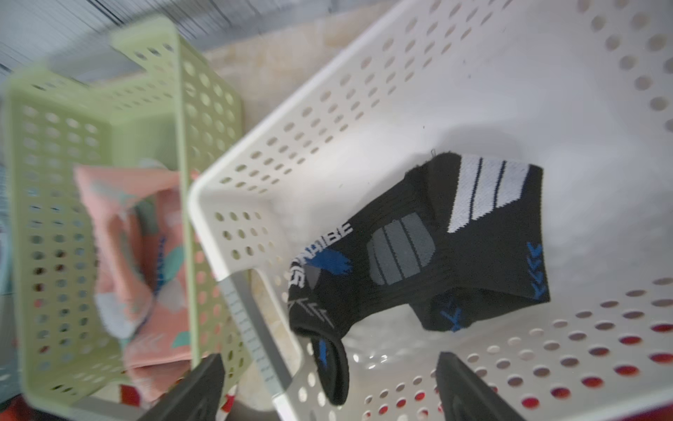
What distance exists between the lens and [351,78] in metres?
0.148

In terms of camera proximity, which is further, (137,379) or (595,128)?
(137,379)

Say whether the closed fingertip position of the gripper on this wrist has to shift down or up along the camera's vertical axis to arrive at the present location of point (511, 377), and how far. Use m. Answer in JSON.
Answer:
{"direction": "down", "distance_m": 0.037}

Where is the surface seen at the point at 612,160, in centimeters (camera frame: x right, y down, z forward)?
(19.2, -4.1, 16.1)

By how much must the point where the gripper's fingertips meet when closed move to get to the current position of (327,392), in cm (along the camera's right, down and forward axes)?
(-0.3, 5.5, 6.3)

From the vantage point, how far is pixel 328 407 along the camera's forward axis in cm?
17.8

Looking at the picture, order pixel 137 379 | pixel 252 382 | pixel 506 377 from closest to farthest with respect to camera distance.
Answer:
pixel 506 377 < pixel 137 379 < pixel 252 382

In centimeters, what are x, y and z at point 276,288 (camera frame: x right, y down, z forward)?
(-4.5, 5.0, 19.4)

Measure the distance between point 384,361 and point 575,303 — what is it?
5.78 inches

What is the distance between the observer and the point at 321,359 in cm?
16.4

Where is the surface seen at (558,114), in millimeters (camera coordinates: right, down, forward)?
(161, -73, 168)

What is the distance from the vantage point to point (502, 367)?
154mm

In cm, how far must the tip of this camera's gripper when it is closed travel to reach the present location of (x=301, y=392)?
9.3

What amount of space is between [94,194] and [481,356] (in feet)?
1.058

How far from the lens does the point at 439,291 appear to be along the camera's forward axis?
0.164 meters

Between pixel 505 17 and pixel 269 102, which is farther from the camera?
pixel 269 102

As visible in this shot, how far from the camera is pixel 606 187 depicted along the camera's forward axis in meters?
0.163

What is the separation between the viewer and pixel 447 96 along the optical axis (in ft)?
0.616

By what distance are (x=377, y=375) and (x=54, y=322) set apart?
1.074ft

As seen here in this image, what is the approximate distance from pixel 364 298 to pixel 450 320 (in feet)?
0.217

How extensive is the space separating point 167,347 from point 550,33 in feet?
1.243

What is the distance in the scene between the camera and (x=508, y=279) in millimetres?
153

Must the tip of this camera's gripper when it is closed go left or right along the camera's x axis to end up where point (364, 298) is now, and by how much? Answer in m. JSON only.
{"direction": "right", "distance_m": 0.027}

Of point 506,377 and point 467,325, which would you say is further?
point 467,325

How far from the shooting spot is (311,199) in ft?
0.735

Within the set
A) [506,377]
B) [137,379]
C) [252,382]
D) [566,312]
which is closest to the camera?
[506,377]

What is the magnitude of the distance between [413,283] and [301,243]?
10.9 centimetres
